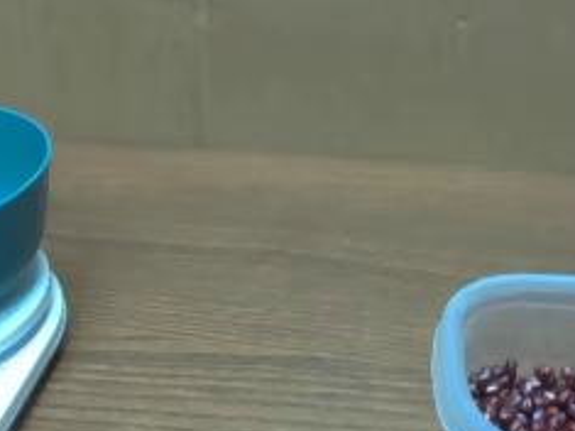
> How far would I have to move to get from the point at (561,348) to the point at (79,219) in a straight line, in centimeters?
32.4
> how far is it the point at (380,111) to the point at (42,6)
Report lengths in centimeters.
27.9
> Does the point at (561,348) sit beyond the 70 centimeters mark from the camera? Answer yes or no.
no
> Camera-to-point at (441,346) range, in centimeters?
30.6
> what depth is the point at (42,6) at
Report lengths in centimeters.
61.2
> Assess if the point at (79,219) is at a larger distance from the camera than the point at (196,312). Answer yes or no.
yes
